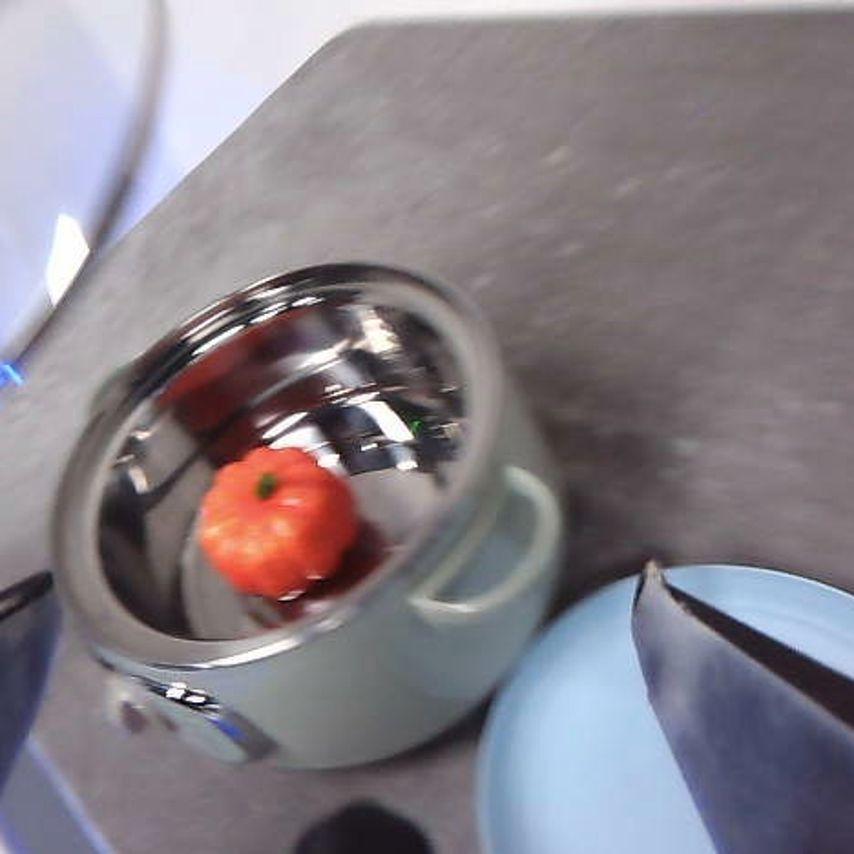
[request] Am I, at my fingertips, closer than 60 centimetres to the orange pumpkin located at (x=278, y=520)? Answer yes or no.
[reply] yes
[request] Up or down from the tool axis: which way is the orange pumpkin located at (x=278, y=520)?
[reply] down
